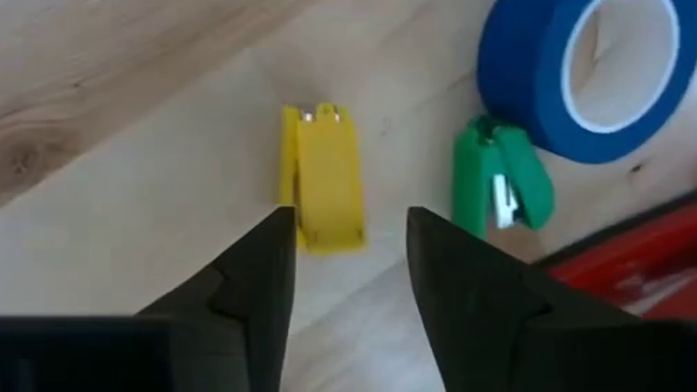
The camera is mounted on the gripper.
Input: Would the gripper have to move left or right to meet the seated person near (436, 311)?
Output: No seated person in view, so I can't say.
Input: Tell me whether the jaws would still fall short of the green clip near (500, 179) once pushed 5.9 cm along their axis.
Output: no
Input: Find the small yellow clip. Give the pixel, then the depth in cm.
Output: (323, 176), 11 cm
